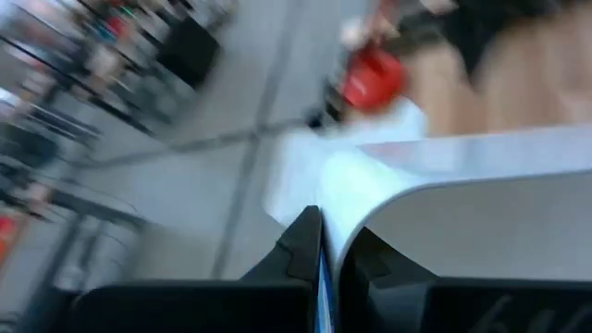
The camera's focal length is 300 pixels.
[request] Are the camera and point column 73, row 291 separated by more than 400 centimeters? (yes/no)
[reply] no
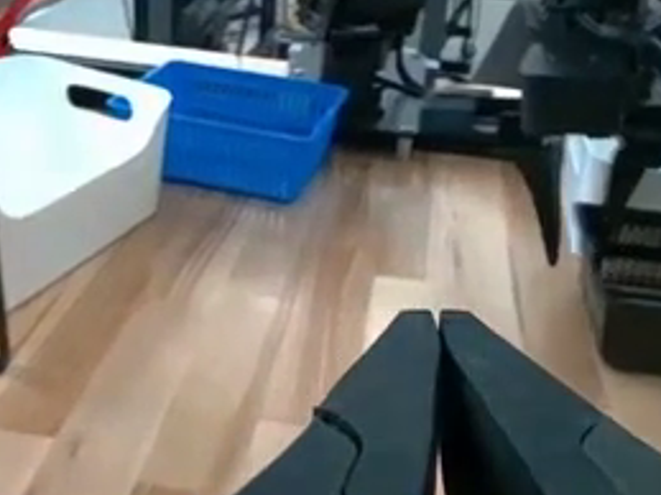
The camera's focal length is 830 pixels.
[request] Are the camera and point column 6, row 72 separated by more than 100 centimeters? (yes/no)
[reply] no
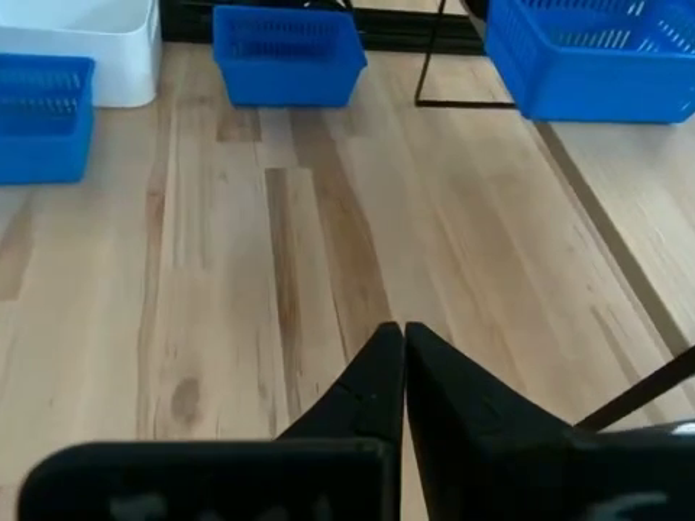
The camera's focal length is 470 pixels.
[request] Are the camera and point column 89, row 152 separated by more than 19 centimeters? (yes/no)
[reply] yes
